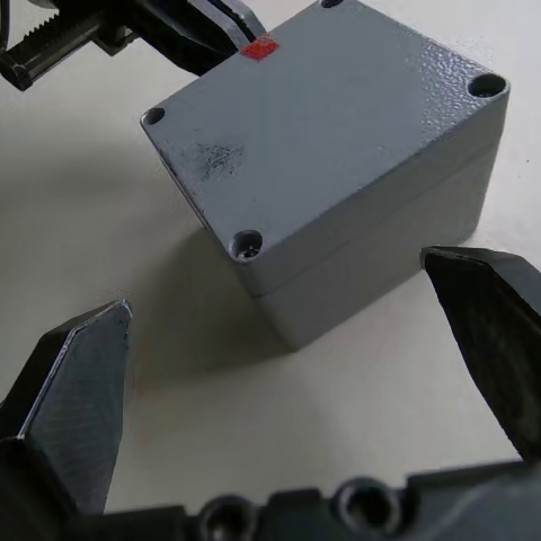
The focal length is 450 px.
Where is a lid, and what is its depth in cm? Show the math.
Location: (330, 125)
Opposite edges: (188, 196), (430, 39)
Apparent size = √((430 − 188)² + (196 − 39)²) = 288 px
Physical size ≈ 8.1 cm
Distance from the camera = focal length × physical size / apparent size = 450 × 8.1 / 288 = 12.7 cm
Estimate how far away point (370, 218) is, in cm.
12.0
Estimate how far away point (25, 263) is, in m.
0.228
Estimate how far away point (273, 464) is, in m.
0.144
